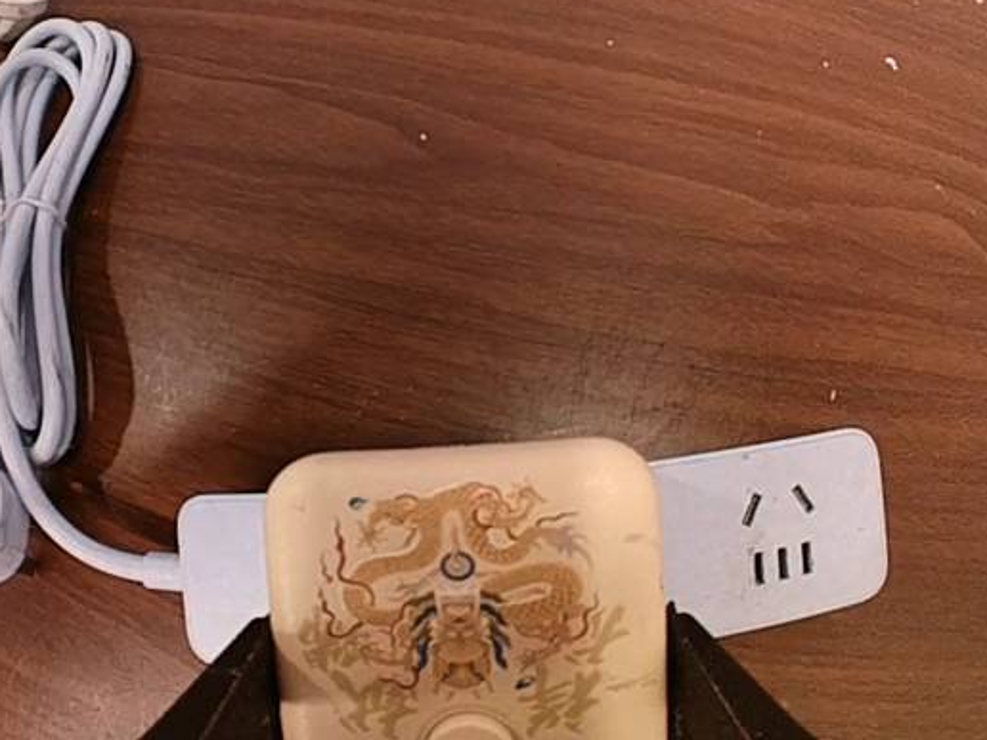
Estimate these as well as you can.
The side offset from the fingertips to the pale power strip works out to seventy-three millimetres to the right.
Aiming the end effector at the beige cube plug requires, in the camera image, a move up.
